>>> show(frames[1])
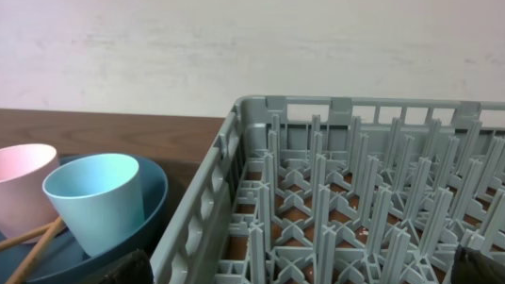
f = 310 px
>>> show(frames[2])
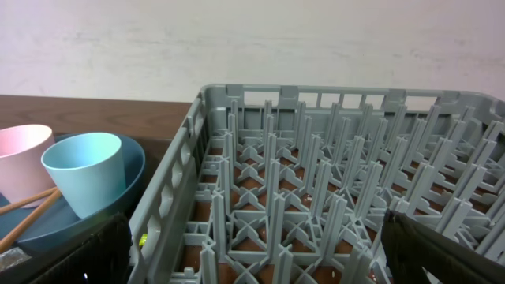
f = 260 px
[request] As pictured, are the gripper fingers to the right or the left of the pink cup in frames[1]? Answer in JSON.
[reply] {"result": "right"}
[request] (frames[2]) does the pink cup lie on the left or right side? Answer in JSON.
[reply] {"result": "left"}
